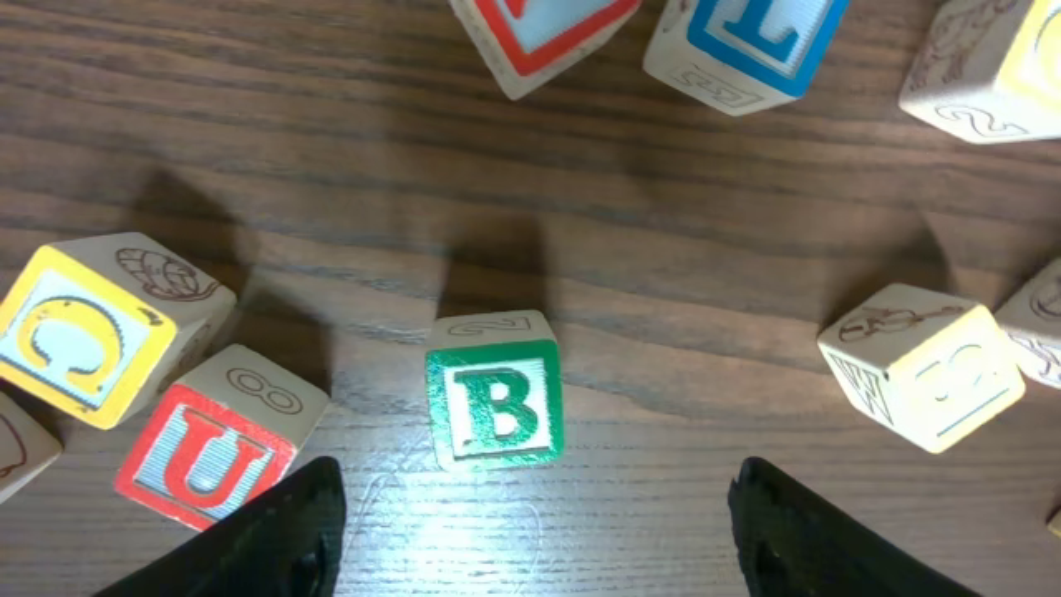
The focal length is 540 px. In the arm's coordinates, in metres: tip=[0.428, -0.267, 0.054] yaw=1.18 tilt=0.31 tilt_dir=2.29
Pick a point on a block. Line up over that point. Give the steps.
Block: at (915, 350)
Where the gripper would land: (513, 426)
Error right in the image ≈ 0.099 m
Error up in the image ≈ 0.015 m
Image right, in the arm's axes = (cos(yaw), sin(yaw)) = (cos(1.18), sin(1.18)) = (0.381, 0.925)
Image up, in the arm's axes = (-sin(yaw), cos(yaw)) = (-0.925, 0.381)
Move = error right × image right + error up × image up = 0.099 × (0.381, 0.925) + 0.015 × (-0.925, 0.381) = (0.024, 0.097) m
Target = tip + move = (0.428, -0.267) + (0.024, 0.097) = (0.452, -0.170) m
Distance to move = √(0.024² + 0.097²) = 0.100 m
Lined up before moving (within 0.02 m)? 0.100 ≥ 0.02, so no
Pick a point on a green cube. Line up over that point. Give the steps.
Green cube: at (494, 388)
Where the gripper would land: (513, 426)
Error right in the image ≈ -0.005 m
Error up in the image ≈ 0.009 m
Image right, in the arm's axes = (cos(yaw), sin(yaw)) = (cos(1.18), sin(1.18)) = (0.381, 0.925)
Image up, in the arm's axes = (-sin(yaw), cos(yaw)) = (-0.925, 0.381)
Move = error right × image right + error up × image up = -0.005 × (0.381, 0.925) + 0.009 × (-0.925, 0.381) = (-0.010, -0.001) m
Target = tip + move = (0.428, -0.267) + (-0.010, -0.001) = (0.418, -0.268) m
Distance to move = √((-0.010)² + (-0.001)²) = 0.010 m
Lined up before moving (within 0.02 m)? 0.010 < 0.02, so yes
